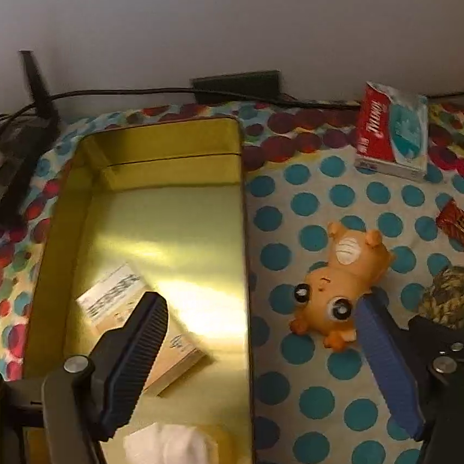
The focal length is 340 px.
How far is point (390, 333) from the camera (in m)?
0.086
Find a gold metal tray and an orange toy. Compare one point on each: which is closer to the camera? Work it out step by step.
Gold metal tray: pixel (155, 197), depth ≈ 29.4 cm
Orange toy: pixel (330, 290), depth ≈ 19.8 cm
Depths: 19.8 < 29.4
Closer: orange toy
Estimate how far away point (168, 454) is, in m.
0.142
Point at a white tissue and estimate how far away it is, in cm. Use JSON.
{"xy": [173, 458], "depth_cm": 14.0}
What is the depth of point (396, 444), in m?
0.173
